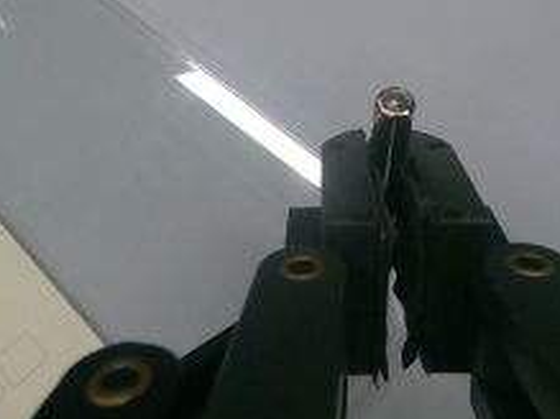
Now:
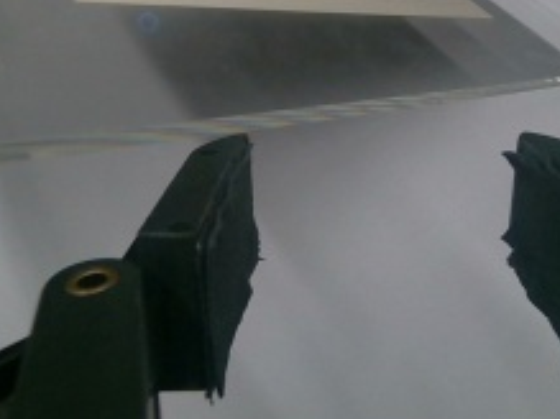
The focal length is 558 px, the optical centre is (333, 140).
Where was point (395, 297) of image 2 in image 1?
out of view
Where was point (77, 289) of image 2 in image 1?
on the gripper
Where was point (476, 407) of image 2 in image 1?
out of view
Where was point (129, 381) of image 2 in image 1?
on the gripper
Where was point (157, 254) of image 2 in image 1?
on the gripper
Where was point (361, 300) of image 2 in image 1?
out of view
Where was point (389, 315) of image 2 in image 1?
out of view
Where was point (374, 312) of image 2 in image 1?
out of view
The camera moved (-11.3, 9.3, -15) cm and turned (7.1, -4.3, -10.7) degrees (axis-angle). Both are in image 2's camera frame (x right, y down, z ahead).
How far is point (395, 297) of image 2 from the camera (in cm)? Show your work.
Match in image 1: out of view, so can't triangulate
Estimated depth ≈ 19.0 cm
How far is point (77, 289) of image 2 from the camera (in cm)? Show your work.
Match in image 1: it moves with the camera, so can't triangulate
Estimated depth ≈ 6.4 cm
